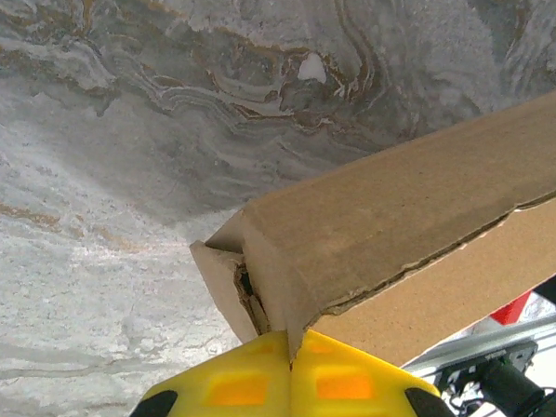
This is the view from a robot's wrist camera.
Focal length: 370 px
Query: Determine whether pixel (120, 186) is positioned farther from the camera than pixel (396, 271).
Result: Yes
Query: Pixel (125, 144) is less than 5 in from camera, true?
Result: No
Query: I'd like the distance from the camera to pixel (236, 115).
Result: Estimated at 9.2 in.
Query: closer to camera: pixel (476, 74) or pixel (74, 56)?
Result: Pixel (74, 56), it seems.
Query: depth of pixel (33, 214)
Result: Depth: 8.2 in.
